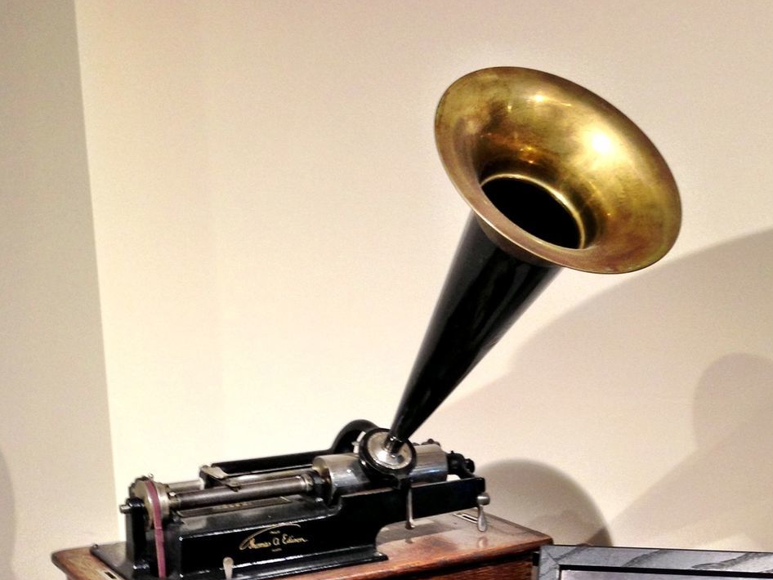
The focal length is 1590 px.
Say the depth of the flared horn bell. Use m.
1.20 meters
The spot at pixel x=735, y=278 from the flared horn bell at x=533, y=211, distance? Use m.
0.27 meters
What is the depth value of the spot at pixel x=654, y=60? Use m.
1.34 meters
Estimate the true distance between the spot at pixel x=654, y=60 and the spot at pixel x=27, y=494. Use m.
0.64 meters
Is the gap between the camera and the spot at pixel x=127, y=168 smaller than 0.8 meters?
no
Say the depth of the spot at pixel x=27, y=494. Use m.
1.31 meters
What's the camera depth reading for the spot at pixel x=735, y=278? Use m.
1.39 meters
